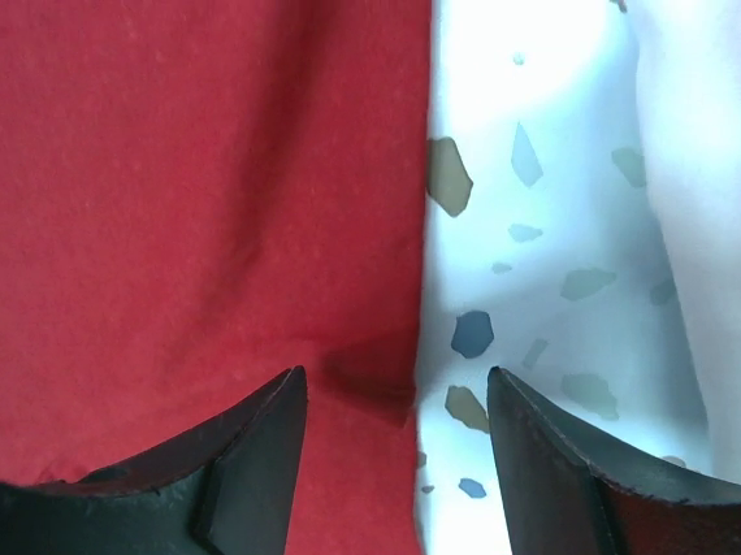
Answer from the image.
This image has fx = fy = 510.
How far from the tips of my gripper is the red cloth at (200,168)?
About 3.4 in.

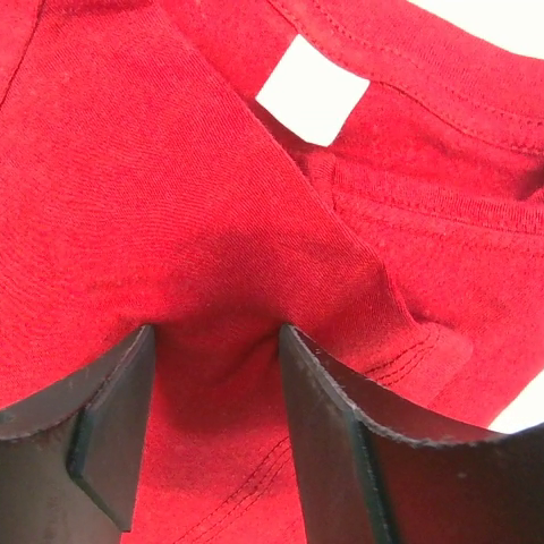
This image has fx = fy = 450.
How far from the tips of my gripper is the red cloth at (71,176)?
About 2.9 in.

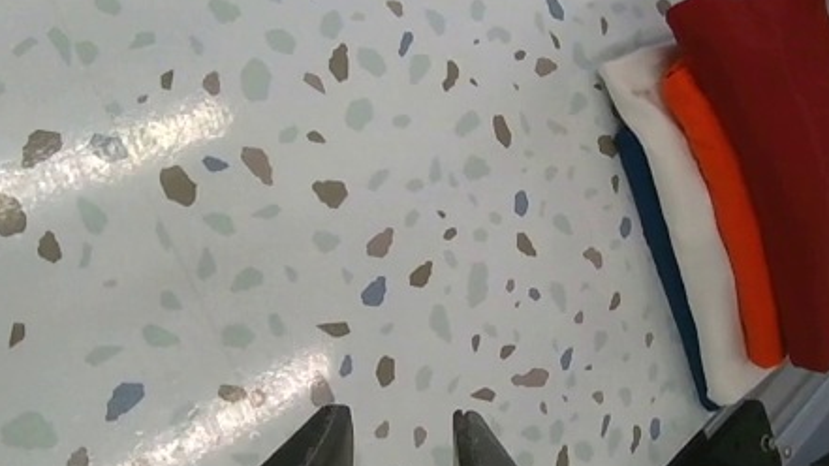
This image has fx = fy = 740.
How far from the tips of my gripper is the red cloth at (769,61)?
About 16.6 in.

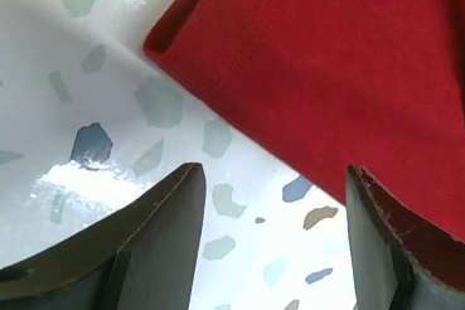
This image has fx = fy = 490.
How far from the tips of my gripper is the red cloth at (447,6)?
About 4.6 in.

